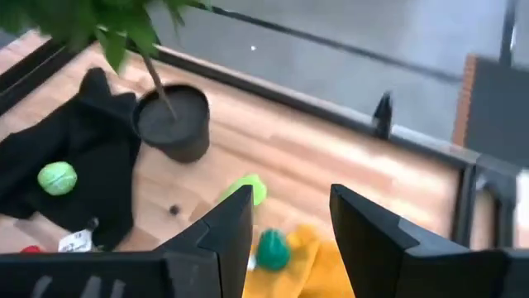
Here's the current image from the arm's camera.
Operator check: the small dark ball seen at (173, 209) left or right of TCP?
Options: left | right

left

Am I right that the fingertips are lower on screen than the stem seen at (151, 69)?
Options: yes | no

yes

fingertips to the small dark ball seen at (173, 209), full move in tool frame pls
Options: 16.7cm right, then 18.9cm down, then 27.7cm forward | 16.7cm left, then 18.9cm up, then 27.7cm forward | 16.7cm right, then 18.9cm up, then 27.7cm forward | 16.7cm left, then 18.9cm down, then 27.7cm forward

16.7cm left, then 18.9cm down, then 27.7cm forward

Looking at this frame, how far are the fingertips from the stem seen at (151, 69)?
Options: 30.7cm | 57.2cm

30.7cm

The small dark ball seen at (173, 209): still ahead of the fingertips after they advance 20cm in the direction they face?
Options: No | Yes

Yes

